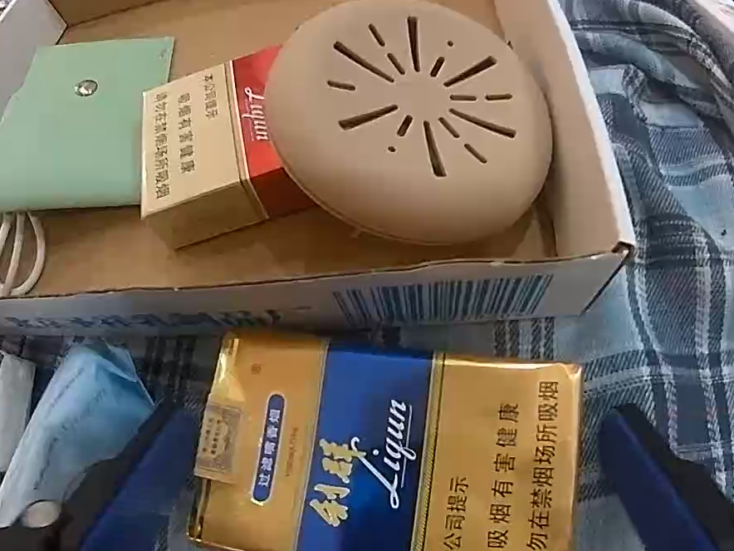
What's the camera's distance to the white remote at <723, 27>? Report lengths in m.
0.152 m
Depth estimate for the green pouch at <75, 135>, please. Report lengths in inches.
6.1 in
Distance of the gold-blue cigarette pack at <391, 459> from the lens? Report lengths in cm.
10.4 cm
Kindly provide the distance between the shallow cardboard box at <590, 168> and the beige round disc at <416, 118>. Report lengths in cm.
4.6 cm
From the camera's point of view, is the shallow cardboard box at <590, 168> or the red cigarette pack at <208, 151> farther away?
the red cigarette pack
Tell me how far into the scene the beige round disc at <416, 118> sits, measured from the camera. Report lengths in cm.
12.8 cm
